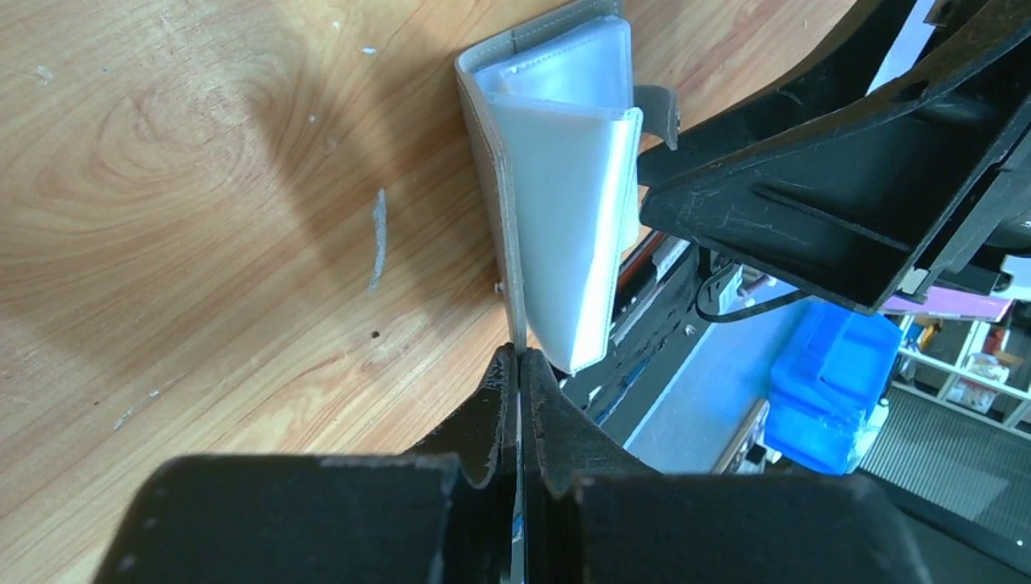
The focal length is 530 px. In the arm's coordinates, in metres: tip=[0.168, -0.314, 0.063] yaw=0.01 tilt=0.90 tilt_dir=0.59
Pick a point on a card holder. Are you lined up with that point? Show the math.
Card holder: at (556, 121)
Where the gripper would land if it went straight down: (403, 297)
Gap right in the picture ≈ 0.026 m
Gap up in the picture ≈ 0.061 m
Picture right, in the arm's axes = (cos(yaw), sin(yaw)) = (cos(0.01), sin(0.01)) = (1.000, 0.010)
Picture up, in the arm's axes = (-sin(yaw), cos(yaw)) = (-0.010, 1.000)
Move = gap right × picture right + gap up × picture up = 0.026 × (1.000, 0.010) + 0.061 × (-0.010, 1.000) = (0.025, 0.061) m
New position = tip + move = (0.168, -0.314) + (0.025, 0.061) = (0.193, -0.253) m
Distance to move = √(0.025² + 0.061²) = 0.066 m
Lined up (within 0.02 m)? 0.066 ≥ 0.02, so no
